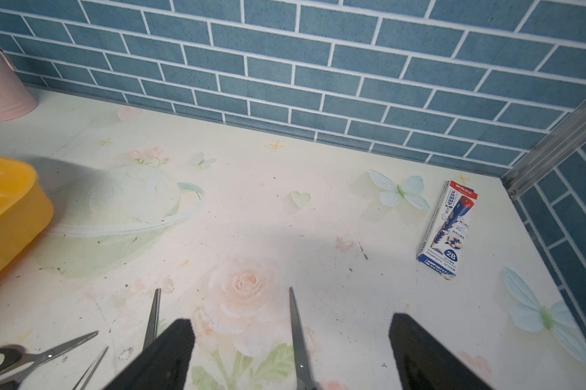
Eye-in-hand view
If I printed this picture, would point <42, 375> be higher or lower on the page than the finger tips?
lower
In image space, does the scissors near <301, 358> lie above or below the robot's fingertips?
below
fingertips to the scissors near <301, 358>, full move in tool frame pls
right 1.6 cm, then down 18.1 cm, then forward 9.1 cm
